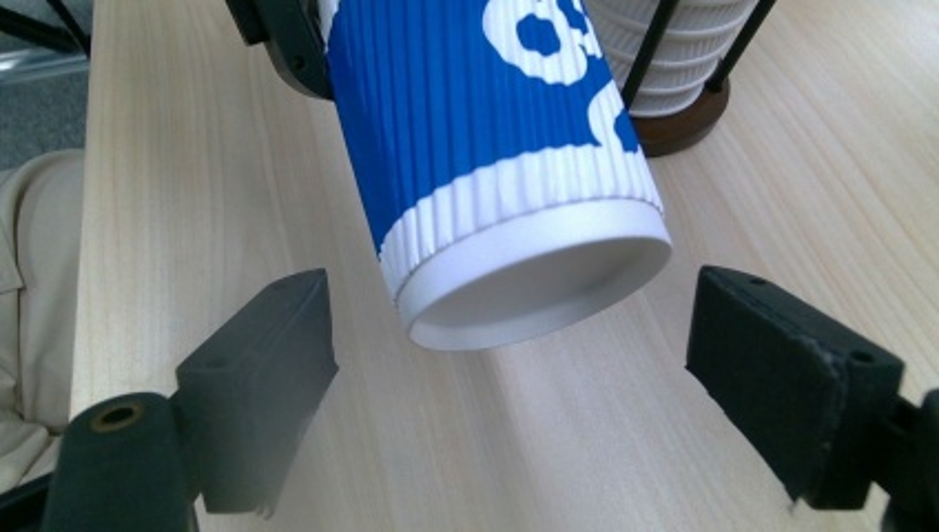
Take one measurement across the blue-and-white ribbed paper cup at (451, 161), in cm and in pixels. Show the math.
Physical size ≈ 5.5 cm
Edges: (358, 188), (625, 113)
Size in the image = sqrt((625 - 358)^2 + (188 - 113)^2) = 277 px
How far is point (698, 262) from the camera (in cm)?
21.7
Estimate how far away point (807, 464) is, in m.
0.070
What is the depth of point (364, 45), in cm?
9.6
